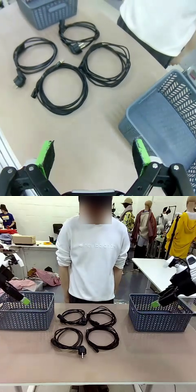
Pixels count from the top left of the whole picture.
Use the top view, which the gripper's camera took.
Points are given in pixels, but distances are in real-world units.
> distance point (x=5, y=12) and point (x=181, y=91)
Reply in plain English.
35.6 inches or so.
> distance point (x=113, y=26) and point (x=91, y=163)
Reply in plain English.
21.4 inches or so.
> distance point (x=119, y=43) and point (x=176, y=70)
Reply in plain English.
10.5 inches or so.
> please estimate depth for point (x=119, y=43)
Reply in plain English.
It's 22.0 inches away.
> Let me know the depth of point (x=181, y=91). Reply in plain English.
About 15.9 inches.
